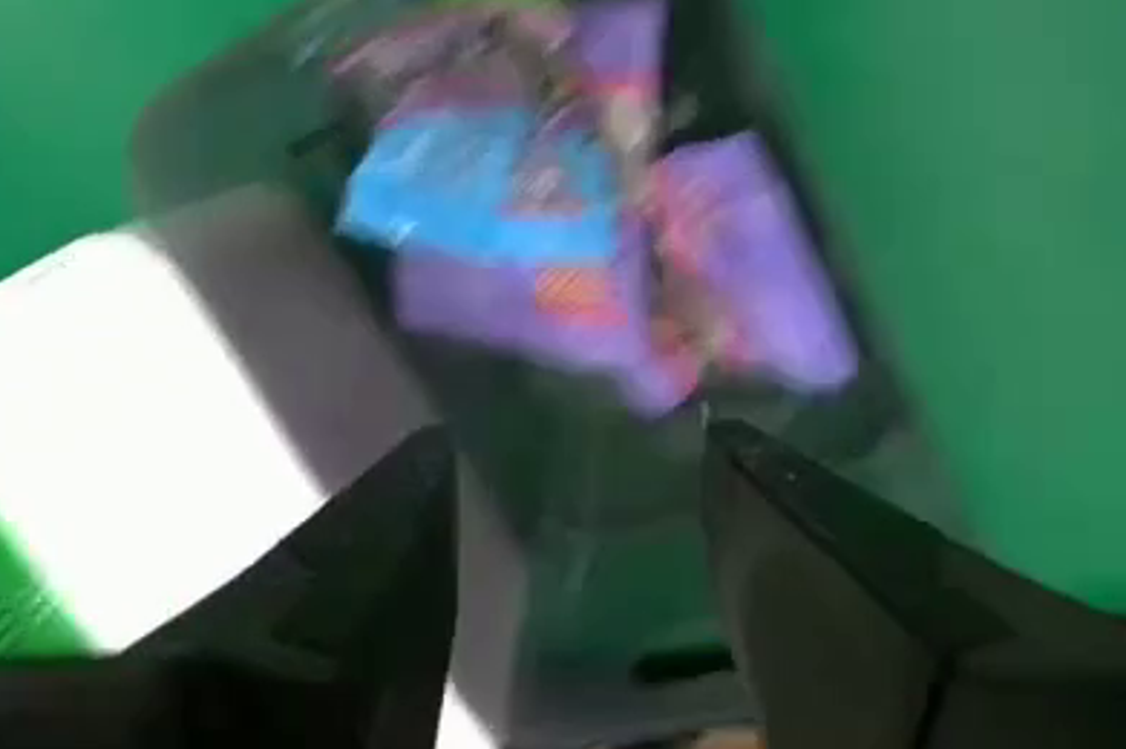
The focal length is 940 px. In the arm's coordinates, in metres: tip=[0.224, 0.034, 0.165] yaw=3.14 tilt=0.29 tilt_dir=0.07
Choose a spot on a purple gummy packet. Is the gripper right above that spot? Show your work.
Purple gummy packet: at (730, 226)
Where the gripper would land: (690, 199)
Gap right in the image ≈ 0.011 m
Gap up in the image ≈ -0.006 m
Image right, in the arm's axes = (cos(yaw), sin(yaw)) = (cos(3.14), sin(3.14)) = (-1.000, 0.002)
Image up, in the arm's axes = (-sin(yaw), cos(yaw)) = (-0.002, -1.000)
Move = gap right × image right + gap up × image up = 0.011 × (-1.000, 0.002) + (-0.006) × (-0.002, -1.000) = (-0.011, 0.006) m
New position = tip + move = (0.224, 0.034) + (-0.011, 0.006) = (0.213, 0.040) m
Length of the move = √((-0.011)² + 0.006²) = 0.013 m
Lined up (within 0.02 m)? 0.013 < 0.02, so yes
